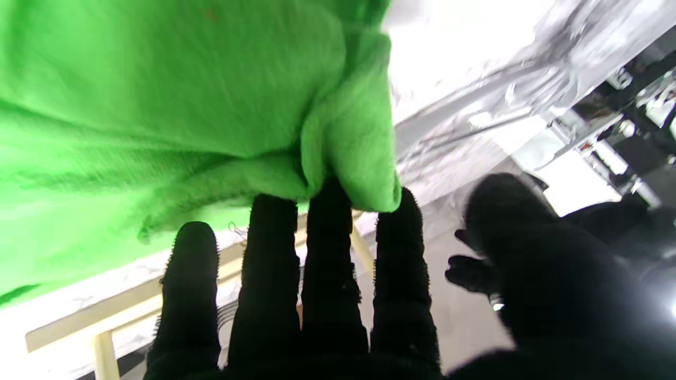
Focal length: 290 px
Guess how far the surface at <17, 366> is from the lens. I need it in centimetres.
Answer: Approximately 24 cm.
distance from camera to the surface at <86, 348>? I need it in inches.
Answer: It's roughly 12 in from the lens.
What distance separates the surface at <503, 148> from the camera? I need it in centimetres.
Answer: 62 cm.
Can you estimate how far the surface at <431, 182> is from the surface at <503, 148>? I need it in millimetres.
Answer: roughly 235 mm
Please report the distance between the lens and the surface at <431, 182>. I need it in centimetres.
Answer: 52 cm from the camera.
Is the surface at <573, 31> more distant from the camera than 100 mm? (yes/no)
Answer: yes
